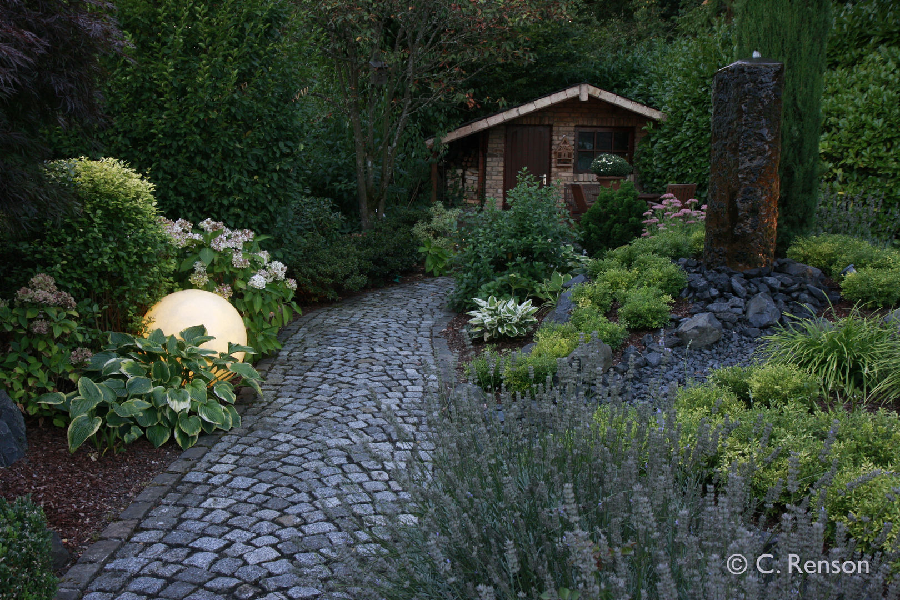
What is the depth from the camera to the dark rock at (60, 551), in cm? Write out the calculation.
Opposite edges: (54, 531), (56, 569)
Actual size across the view ~ 17.8 cm
Size in pixels = sqrt((56 - 54)**2 + (569 - 531)**2) = 38 px
Focal length ~ 650 px
Depth = focal length * actual size / size in pixels = 650 * 17.8 / 38 = 304.5 cm
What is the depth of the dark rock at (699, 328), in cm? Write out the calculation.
Opposite edges: (683, 343), (718, 320)
Actual size across the view ~ 32.9 cm
Size in pixels = sqrt((718 - 683)**2 + (343 - 320)**2) = 42 px
Depth = focal length * actual size / size in pixels = 650 * 32.9 / 42 = 509.2 cm
